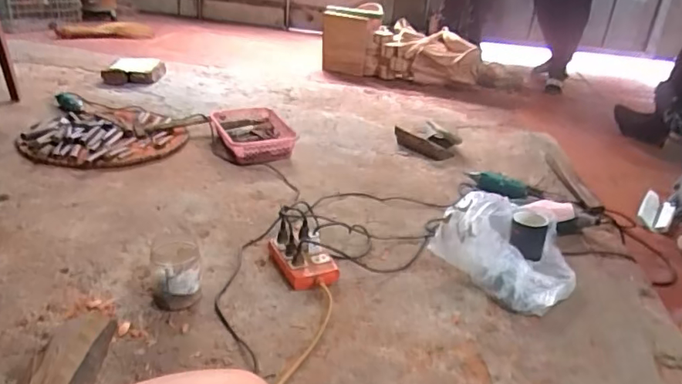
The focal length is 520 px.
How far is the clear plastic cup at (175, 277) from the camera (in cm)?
102.1
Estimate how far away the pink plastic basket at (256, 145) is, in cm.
179.6
